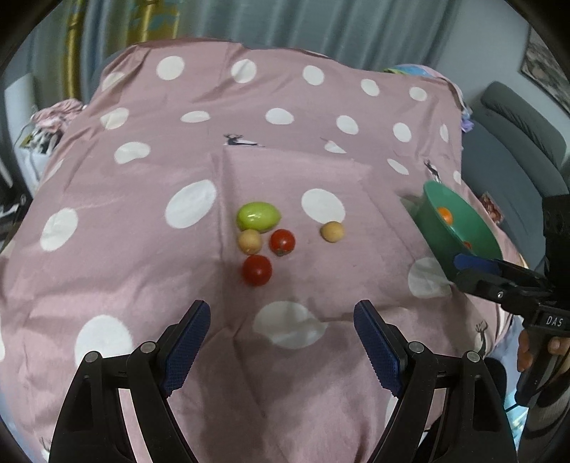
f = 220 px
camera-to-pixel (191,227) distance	0.214 metres
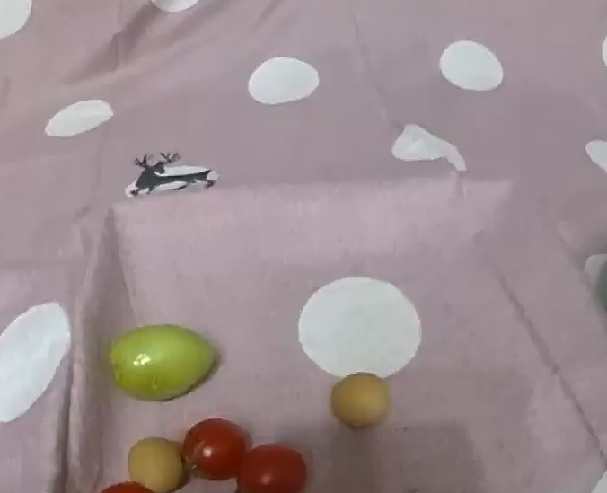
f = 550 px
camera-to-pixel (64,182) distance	0.415 metres
